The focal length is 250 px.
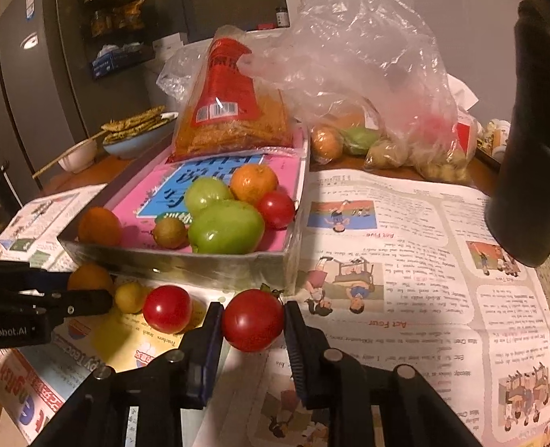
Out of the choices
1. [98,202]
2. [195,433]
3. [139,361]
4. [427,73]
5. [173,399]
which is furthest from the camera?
[98,202]

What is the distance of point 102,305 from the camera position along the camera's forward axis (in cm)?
13.7

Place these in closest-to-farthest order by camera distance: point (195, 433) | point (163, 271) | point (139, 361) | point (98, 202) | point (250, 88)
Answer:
point (195, 433) → point (139, 361) → point (163, 271) → point (98, 202) → point (250, 88)

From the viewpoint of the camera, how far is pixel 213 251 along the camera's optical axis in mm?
144

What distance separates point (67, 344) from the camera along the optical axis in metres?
0.123

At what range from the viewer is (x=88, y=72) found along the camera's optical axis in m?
0.680

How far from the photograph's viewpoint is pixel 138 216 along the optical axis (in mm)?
233

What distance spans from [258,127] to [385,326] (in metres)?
0.268

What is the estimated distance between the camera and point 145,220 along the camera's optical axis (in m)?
0.226

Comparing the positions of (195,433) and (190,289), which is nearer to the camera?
(195,433)

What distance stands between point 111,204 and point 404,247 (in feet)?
1.023

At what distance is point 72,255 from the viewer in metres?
0.180

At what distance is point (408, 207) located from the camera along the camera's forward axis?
8.82 inches

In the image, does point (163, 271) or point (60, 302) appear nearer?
point (60, 302)

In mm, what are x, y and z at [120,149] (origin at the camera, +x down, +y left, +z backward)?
(-153, 296, -395)

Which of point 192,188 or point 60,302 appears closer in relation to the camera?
point 60,302

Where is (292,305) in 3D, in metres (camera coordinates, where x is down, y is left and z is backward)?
(0.039, -0.009, -0.111)

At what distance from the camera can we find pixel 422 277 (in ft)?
0.506

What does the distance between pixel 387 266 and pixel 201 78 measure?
15.13 inches

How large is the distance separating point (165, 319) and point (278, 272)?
7.2 cm

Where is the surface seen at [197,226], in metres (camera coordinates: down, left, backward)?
(0.001, 0.050, -0.153)

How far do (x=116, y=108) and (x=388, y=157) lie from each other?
48.29 inches

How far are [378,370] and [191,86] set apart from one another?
0.458m
